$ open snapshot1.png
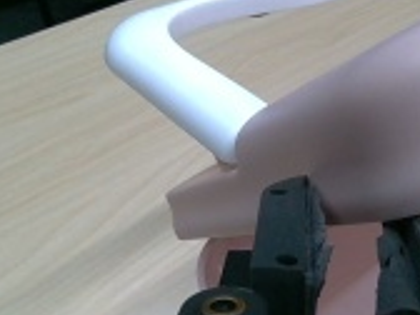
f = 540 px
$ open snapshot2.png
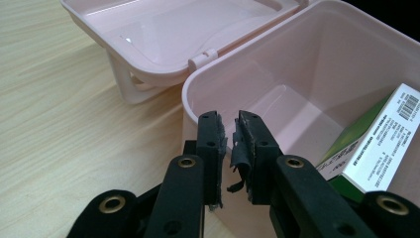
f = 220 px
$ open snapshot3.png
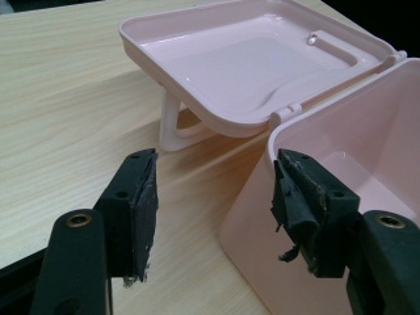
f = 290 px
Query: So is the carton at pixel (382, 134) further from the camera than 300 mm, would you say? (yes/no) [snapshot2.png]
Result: no
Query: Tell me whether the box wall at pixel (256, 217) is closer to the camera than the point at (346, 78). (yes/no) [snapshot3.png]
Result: yes
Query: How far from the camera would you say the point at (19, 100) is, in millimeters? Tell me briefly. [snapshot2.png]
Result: Estimated at 243 mm.
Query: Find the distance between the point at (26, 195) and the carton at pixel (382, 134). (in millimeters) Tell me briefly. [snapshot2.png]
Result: Just about 312 mm.
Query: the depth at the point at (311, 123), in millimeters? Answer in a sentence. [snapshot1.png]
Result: The camera is 99 mm from the point at (311, 123).
